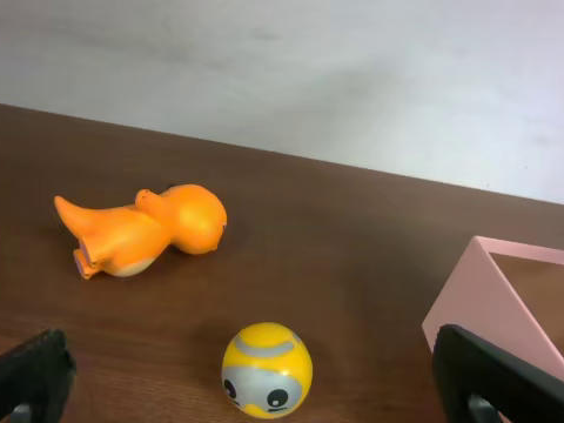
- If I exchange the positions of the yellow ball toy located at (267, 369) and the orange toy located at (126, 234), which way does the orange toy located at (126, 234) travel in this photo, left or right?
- Right
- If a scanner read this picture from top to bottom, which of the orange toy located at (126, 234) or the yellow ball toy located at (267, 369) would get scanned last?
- The yellow ball toy
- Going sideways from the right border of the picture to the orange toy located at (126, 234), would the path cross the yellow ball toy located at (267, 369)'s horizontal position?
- Yes
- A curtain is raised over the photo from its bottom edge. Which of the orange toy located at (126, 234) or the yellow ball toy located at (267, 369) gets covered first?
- The yellow ball toy
